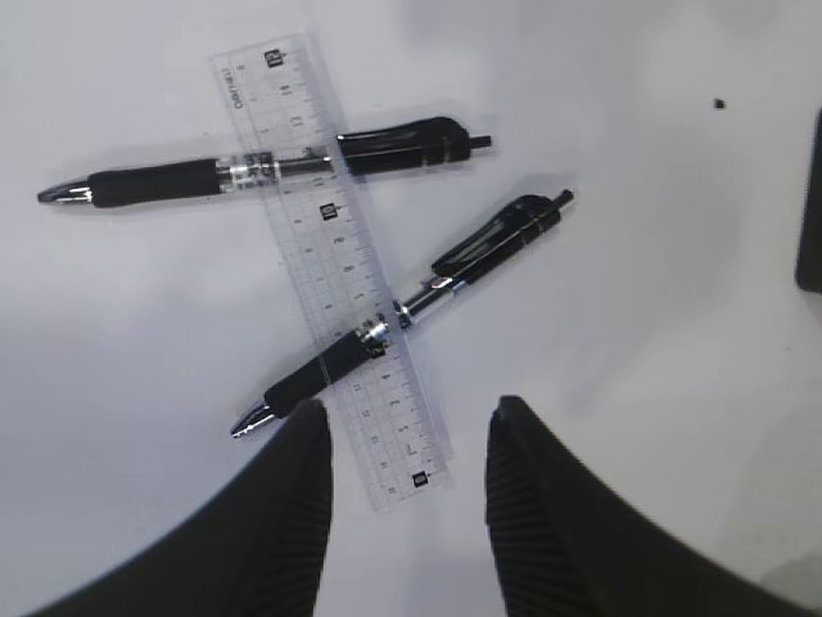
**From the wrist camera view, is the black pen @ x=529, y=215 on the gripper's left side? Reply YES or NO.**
NO

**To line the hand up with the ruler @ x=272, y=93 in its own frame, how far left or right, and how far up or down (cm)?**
4.1 centimetres to the left and 4.5 centimetres up

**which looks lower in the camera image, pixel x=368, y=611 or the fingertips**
pixel x=368, y=611

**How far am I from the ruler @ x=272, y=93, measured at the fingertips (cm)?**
12.9 centimetres

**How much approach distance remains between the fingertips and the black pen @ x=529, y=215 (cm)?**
11.4 centimetres

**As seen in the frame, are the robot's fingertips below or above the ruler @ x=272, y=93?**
below

